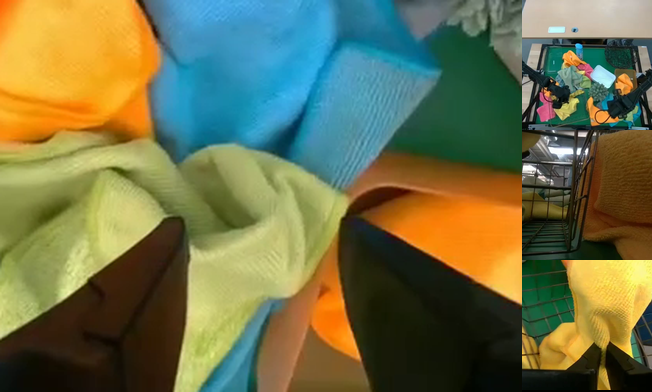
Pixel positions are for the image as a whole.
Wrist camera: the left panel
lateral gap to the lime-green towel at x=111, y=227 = 0.056 m left
